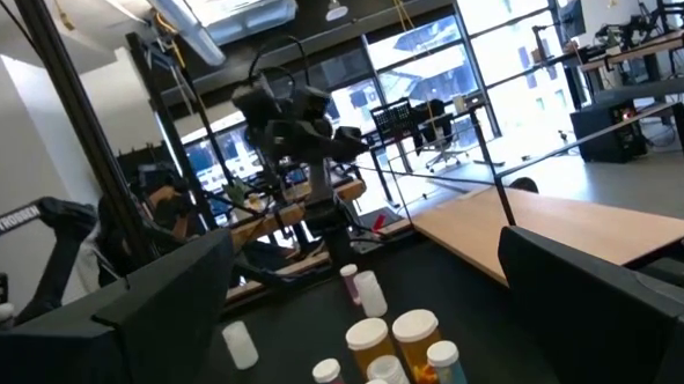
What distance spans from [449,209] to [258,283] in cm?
43.4

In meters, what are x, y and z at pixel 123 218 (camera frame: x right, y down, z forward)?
(-0.399, 0.047, 0.683)

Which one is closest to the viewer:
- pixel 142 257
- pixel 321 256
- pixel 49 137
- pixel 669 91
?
pixel 142 257

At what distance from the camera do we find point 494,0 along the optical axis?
3691 mm

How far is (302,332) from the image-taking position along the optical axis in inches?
23.11

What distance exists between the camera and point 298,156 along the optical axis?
54.3cm

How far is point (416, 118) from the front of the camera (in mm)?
3566

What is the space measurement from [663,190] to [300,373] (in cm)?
253.7

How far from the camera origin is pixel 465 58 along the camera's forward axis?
12.480 feet

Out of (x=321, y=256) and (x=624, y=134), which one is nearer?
(x=321, y=256)

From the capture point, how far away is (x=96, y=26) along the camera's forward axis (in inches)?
127.47

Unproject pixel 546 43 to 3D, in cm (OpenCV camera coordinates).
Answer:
(197.6, -143.4, 359.1)

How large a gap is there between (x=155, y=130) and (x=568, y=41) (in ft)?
12.89

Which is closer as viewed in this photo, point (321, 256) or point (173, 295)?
point (173, 295)

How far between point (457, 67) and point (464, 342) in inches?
150.76

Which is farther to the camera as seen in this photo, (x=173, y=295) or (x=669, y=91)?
(x=669, y=91)

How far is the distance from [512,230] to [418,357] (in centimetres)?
29.8

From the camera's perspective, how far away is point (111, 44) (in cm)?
353.2

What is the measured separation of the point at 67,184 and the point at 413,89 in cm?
340.8

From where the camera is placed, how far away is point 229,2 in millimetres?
3331

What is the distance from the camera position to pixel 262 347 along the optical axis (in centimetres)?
58.8

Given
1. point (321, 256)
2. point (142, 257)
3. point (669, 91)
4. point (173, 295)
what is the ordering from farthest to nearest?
point (669, 91), point (321, 256), point (142, 257), point (173, 295)

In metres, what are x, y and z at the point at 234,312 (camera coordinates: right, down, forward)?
(-0.218, 0.245, 0.766)
